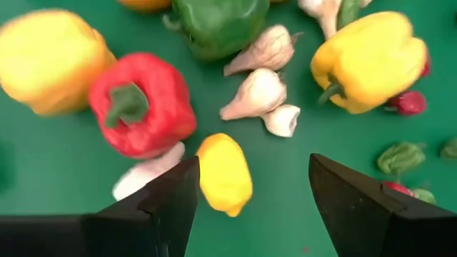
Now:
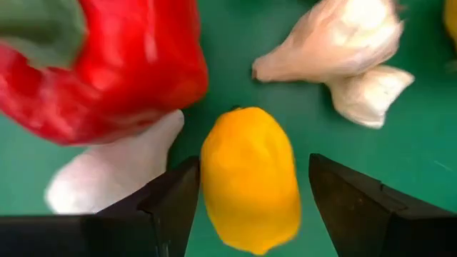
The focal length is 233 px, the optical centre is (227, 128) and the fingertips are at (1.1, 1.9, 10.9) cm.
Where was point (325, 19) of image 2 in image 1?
[249, 87]
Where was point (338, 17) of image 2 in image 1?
[254, 85]
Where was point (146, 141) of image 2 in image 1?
[166, 157]
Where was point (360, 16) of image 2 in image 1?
[263, 84]
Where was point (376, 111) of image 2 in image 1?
[285, 128]
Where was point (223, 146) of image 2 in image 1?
[205, 155]
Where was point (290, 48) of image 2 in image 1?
[237, 101]
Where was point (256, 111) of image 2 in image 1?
[222, 133]
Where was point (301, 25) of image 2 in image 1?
[240, 89]
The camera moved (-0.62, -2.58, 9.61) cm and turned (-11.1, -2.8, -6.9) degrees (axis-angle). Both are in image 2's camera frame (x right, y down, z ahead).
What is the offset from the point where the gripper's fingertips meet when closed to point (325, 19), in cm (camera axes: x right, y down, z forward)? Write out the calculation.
Same point in image 1: (249, 87)
Lens distortion: small
Without the rotation = (249, 87) rotated by (11.1, 2.8, 6.9) degrees = (270, 42)
Shift in x = 270 − 325 = -55 px
Pixels from centre = 270 − 227 = 43 px
Depth = (focal length × move right − pixels from centre × move ahead) / shift = (233 × (-0.62) − 43 × 9.61) / (-55) = (-144.46 − 413.23) / (-55) = -557.69 / (-55) = 10.1 cm
Right of the camera = (x − centre x) × depth / focal length = (325 − 227) × 10.1 / 233 = 4.2 cm
Down from the camera = (y − centre y) × depth / focal length = (19 − 128) × 10.1 / 233 = -4.7 cm
From the fingertips = (right, down, depth) − fingertips = (4.2, -4.7, 10.1) − (1.1, 1.9, 10.9) = (3.1, -6.6, -0.8) cm
Between the fingers? no
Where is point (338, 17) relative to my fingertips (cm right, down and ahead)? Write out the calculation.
Same point in image 1: (254, 85)
Lens distortion: small
Without the rotation = (254, 85) rotated by (11.1, 2.8, 6.9) degrees = (276, 40)
Shift in x = 276 − 338 = -62 px
Pixels from centre = 276 − 227 = 49 px
Depth = (focal length × move right − pixels from centre × move ahead) / shift = (233 × (-0.62) − 49 × 9.61) / (-62) = (-144.46 − 470.89) / (-62) = -615.35 / (-62) = 9.9 cm
Right of the camera = (x − centre x) × depth / focal length = (338 − 227) × 9.9 / 233 = 4.7 cm
Down from the camera = (y − centre y) × depth / focal length = (17 − 128) × 9.9 / 233 = -4.7 cm
From the fingertips = (right, down, depth) − fingertips = (4.7, -4.7, 9.9) − (1.1, 1.9, 10.9) = (3.6, -6.6, -1.0) cm
Between the fingers? no
